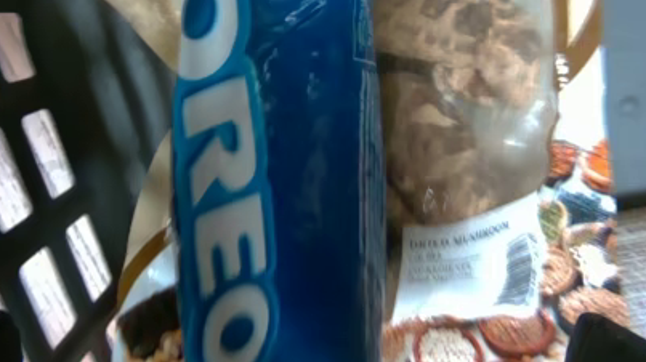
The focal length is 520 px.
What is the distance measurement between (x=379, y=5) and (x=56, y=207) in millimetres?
107

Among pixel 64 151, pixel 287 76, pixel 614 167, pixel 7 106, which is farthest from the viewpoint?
pixel 614 167

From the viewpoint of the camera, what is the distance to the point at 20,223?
13.1 cm

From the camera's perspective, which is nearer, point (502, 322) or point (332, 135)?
point (332, 135)

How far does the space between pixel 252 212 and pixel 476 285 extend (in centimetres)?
7.8

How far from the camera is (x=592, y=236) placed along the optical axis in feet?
0.51

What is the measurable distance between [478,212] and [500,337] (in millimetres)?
44

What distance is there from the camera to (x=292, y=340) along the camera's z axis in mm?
98

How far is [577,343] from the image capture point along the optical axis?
88mm

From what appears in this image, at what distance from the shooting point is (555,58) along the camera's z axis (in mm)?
141

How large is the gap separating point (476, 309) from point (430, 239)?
0.03 meters

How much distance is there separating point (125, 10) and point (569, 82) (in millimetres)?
128

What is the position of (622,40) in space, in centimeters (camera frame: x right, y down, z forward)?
(9.5, -4.5, 17.0)

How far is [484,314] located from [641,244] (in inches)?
2.32

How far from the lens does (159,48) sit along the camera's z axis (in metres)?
0.15

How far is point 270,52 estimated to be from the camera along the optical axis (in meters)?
0.10

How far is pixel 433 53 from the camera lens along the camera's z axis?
138 mm

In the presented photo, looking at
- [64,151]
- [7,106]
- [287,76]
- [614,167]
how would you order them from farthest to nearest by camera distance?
[614,167]
[64,151]
[7,106]
[287,76]

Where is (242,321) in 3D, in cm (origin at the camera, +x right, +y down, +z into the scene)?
(-1.5, 2.6, 9.9)

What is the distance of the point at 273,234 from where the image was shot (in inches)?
3.84

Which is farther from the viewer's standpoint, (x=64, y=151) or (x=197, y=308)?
(x=64, y=151)

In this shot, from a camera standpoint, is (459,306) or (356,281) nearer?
(356,281)

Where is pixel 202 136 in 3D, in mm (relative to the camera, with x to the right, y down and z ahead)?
(-24, -9, 101)
